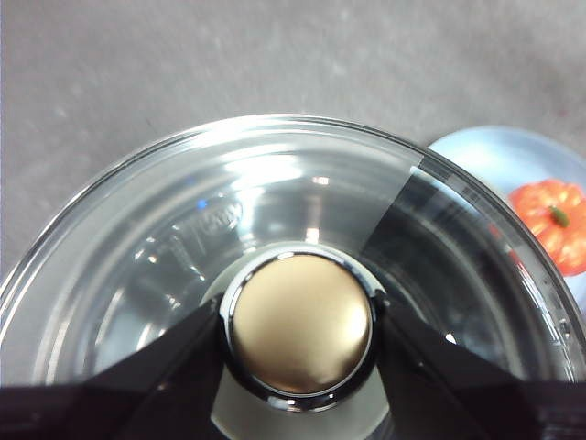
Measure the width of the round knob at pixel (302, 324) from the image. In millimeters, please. The physical width of the round knob at pixel (302, 324) comes out to 36 millimeters.
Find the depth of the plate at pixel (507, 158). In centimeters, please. Looking through the camera, the plate at pixel (507, 158) is about 40.7 centimeters away.
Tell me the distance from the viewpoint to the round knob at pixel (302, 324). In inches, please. From where the picture was taken, the round knob at pixel (302, 324) is about 4.3 inches away.
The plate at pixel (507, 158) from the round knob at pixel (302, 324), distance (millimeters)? The plate at pixel (507, 158) and the round knob at pixel (302, 324) sit about 371 millimeters from each other.
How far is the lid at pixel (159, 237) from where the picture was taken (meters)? The distance between the lens and the lid at pixel (159, 237) is 0.176 meters.
